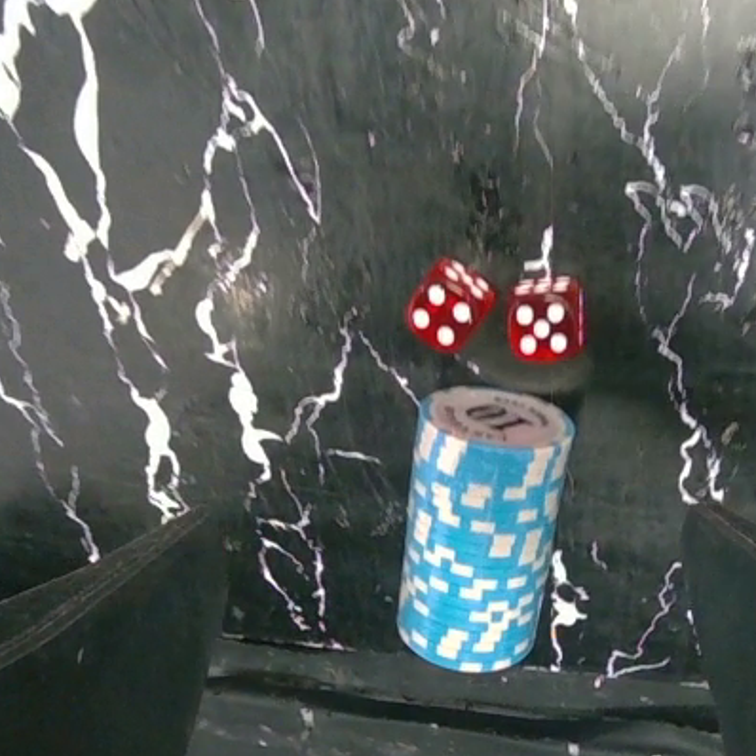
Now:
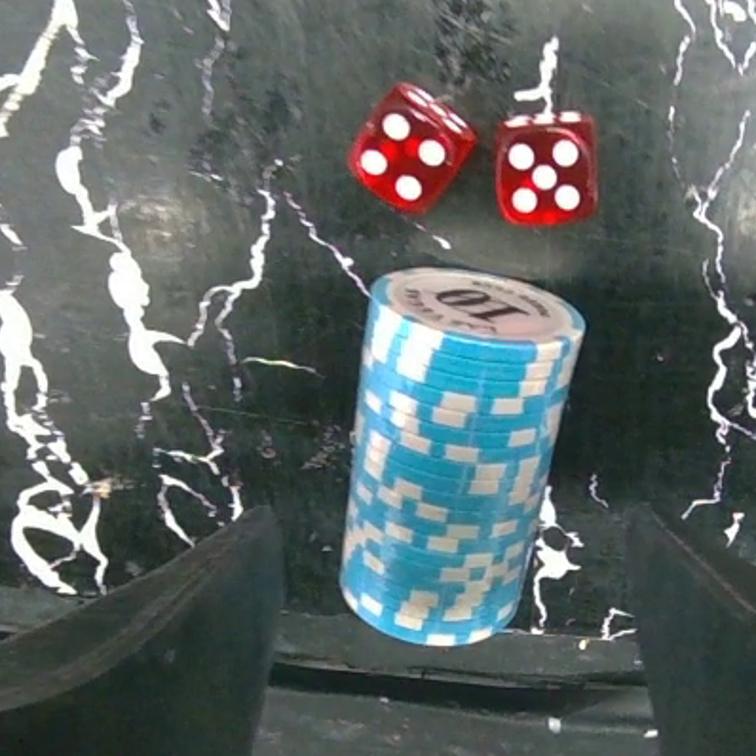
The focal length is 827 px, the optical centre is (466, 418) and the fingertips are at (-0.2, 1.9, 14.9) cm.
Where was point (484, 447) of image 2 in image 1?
[499, 523]
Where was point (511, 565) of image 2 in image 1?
[524, 610]
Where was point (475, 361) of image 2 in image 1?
[490, 461]
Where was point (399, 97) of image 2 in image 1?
[439, 272]
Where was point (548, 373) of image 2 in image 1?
[544, 469]
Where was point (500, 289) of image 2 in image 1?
[515, 403]
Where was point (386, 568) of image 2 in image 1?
[430, 612]
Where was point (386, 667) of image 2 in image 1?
[437, 700]
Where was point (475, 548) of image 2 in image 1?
[495, 597]
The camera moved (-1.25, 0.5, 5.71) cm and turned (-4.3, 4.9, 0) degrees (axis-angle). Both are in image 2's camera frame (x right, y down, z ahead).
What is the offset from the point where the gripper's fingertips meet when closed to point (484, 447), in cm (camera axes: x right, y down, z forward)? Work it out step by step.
Same point in image 1: (499, 523)
Lens distortion: small
Without the rotation = (499, 523) rotated by (4.3, -4.9, 0) degrees = (428, 460)
Parallax in x = 428 - 484 = -56 px
Pixels from centre = 428 - 466 = -38 px
Depth = (focal length * move right - pixels from centre * move ahead) / parallax = (827 * (-1.25) - (-38) * 5.71) / (-56) = (-1033.75 - (-216.98)) / (-56) = -816.77 / (-56) = 14.6 cm
Right of the camera = (x - centre x) * depth / focal length = (484 - 466) * 14.6 / 827 = 0.3 cm
Down from the camera = (y - centre y) * depth / focal length = (447 - 418) * 14.6 / 827 = 0.5 cm
Offset = (right, down, depth) - fingertips = (0.3, 0.5, 14.6) - (-0.2, 1.9, 14.9) = (0.5, -1.4, -0.3) cm
Would the fingertips close on that exact spot? maybe
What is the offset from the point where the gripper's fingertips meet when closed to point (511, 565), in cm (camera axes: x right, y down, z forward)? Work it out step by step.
Same point in image 1: (524, 610)
Lens distortion: small
Without the rotation = (524, 610) rotated by (4.3, -4.9, 0) degrees = (453, 545)
Parallax in x = 453 - 511 = -58 px
Pixels from centre = 453 - 466 = -13 px
Depth = (focal length * move right - pixels from centre * move ahead) / parallax = (827 * (-1.25) - (-13) * 5.71) / (-58) = (-1033.75 - (-74.23)) / (-58) = -959.52 / (-58) = 16.5 cm
Right of the camera = (x - centre x) * depth / focal length = (511 - 466) * 16.5 / 827 = 0.9 cm
Down from the camera = (y - centre y) * depth / focal length = (565 - 418) * 16.5 / 827 = 2.9 cm
Offset = (right, down, depth) - fingertips = (0.9, 2.9, 16.5) - (-0.2, 1.9, 14.9) = (1.1, 1.0, 1.6) cm
Would the fingertips close on that exact spot? no
